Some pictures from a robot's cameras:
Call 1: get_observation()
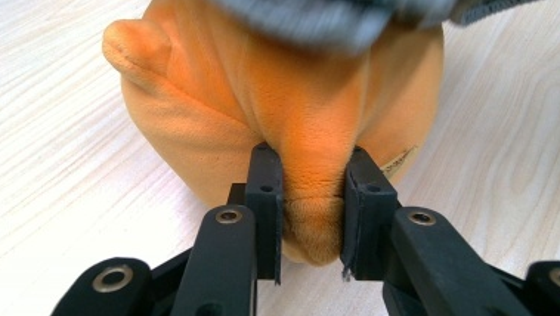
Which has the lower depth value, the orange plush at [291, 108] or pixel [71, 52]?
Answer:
The orange plush at [291, 108] is nearer the lens.
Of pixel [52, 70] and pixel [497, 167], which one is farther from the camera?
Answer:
The farther one is pixel [52, 70].
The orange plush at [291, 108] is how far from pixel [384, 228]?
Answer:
About 36 mm.
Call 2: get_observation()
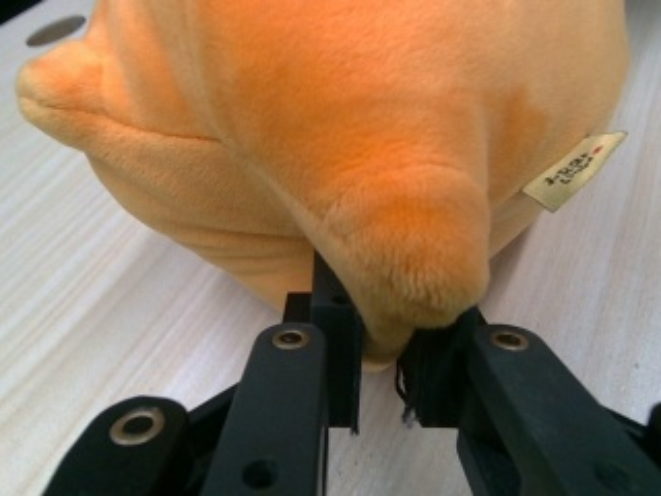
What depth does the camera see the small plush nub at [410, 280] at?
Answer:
Estimated at 66 mm.
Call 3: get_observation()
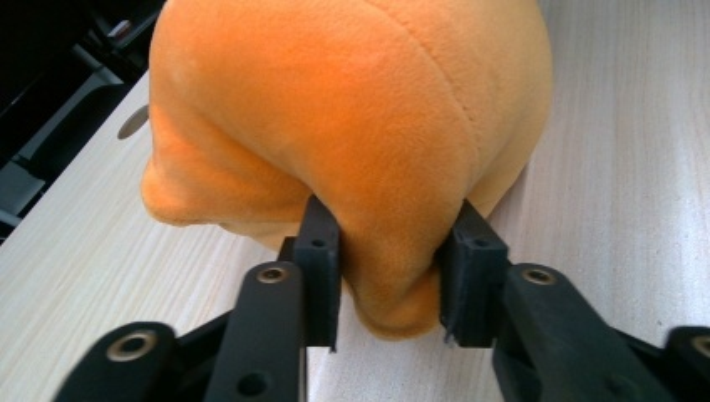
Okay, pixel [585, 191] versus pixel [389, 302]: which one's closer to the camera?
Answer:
Pixel [389, 302] is closer to the camera.
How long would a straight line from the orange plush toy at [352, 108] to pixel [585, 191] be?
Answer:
Roughly 102 mm.
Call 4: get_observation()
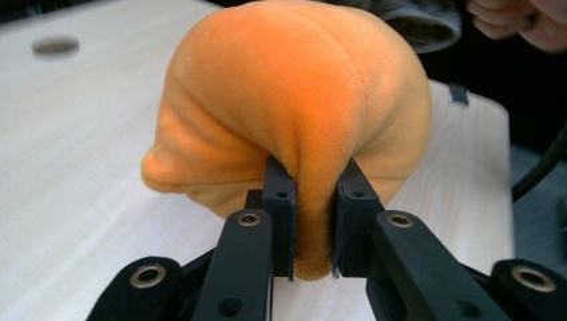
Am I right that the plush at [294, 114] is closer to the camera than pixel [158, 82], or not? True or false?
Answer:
True.
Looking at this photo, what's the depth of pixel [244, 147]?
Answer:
96 mm or so.
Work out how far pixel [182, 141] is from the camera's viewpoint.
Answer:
About 97 mm from the camera.
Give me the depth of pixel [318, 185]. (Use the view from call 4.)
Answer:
82 mm or so.
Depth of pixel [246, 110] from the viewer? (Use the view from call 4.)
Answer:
The depth is 82 mm.
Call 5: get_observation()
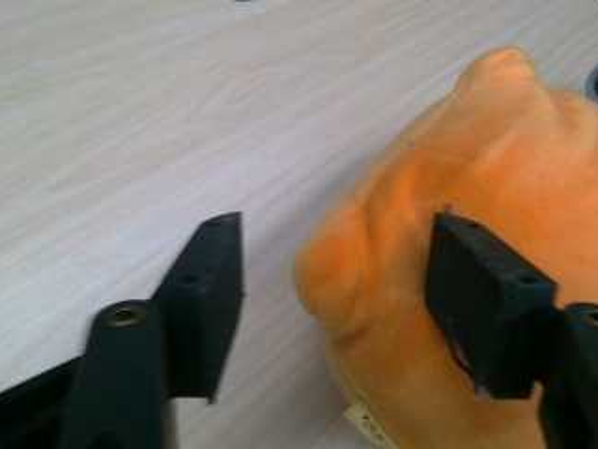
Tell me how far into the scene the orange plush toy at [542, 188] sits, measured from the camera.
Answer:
Looks like 115 mm.
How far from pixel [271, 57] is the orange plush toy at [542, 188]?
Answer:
184 mm
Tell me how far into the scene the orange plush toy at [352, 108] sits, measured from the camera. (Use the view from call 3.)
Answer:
69 mm or so.
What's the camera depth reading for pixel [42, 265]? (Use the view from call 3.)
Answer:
Close to 292 mm.
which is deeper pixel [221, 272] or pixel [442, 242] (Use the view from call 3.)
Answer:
Pixel [221, 272] is deeper.
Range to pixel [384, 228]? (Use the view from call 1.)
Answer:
It's 76 mm away.
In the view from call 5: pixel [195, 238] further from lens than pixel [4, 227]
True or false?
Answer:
False.
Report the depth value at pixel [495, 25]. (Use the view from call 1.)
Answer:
Close to 256 mm.
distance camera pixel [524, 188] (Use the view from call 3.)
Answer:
Pixel [524, 188] sits about 139 mm away.
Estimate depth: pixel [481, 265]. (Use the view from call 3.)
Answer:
Looks like 72 mm.
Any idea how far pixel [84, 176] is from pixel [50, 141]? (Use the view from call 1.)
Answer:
Close to 40 mm.
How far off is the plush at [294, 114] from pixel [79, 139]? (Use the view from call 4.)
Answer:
Around 254 mm, point to point.
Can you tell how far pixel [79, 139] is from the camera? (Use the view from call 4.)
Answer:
Somewhere near 253 mm.
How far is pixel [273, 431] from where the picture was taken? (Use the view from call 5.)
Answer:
158 mm.
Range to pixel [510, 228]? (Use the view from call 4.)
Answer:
Approximately 241 mm.
